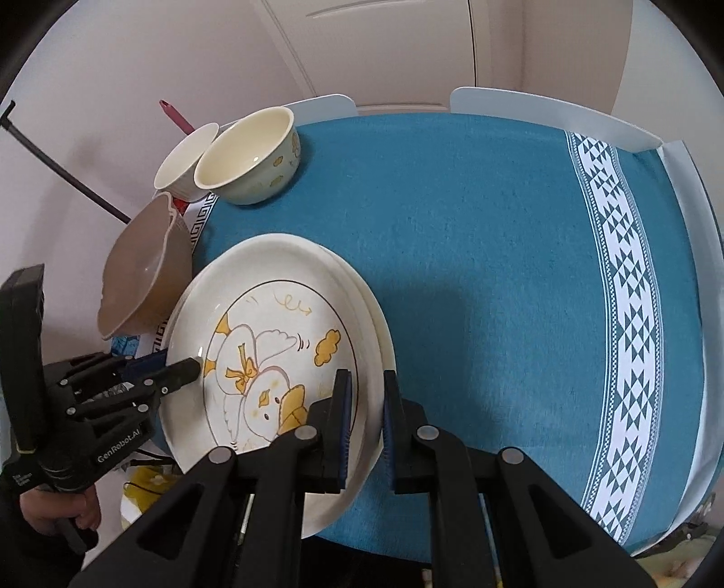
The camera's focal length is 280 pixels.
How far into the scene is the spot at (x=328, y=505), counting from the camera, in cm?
10.0
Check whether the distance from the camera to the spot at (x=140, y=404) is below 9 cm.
no
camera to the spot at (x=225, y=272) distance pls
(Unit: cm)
17.3
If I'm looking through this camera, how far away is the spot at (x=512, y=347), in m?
0.158
